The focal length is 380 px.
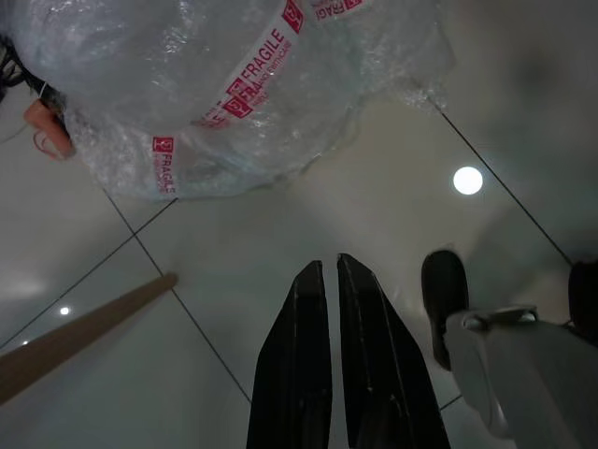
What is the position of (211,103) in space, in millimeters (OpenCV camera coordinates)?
(-121, -168, 511)

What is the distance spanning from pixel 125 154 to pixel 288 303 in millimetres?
670

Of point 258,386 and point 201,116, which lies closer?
point 258,386

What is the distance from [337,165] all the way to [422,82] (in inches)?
8.03

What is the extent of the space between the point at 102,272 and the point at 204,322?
0.222 m

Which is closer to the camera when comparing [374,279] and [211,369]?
[374,279]

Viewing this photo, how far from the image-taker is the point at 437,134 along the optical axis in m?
0.663

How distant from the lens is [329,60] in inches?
20.58

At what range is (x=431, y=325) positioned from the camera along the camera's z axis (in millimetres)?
671

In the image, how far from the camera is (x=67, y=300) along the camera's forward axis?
74.6 cm

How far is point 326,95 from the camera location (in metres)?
0.554

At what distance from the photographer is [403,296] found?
685mm

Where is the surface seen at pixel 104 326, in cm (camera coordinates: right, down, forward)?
(-25.7, 12.8, 49.4)

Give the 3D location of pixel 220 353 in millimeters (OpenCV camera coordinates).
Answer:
(-156, 238, 728)

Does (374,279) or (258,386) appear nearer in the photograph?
(258,386)

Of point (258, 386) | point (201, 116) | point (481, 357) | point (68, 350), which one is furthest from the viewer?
point (201, 116)

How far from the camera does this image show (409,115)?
0.668 m

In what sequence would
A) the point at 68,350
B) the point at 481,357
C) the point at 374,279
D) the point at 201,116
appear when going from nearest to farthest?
1. the point at 374,279
2. the point at 481,357
3. the point at 68,350
4. the point at 201,116

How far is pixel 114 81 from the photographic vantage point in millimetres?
420

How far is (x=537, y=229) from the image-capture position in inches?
25.48

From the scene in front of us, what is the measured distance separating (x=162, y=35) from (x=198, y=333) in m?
0.530

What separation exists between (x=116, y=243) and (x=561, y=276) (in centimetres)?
80.3

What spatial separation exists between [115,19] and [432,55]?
0.493 metres
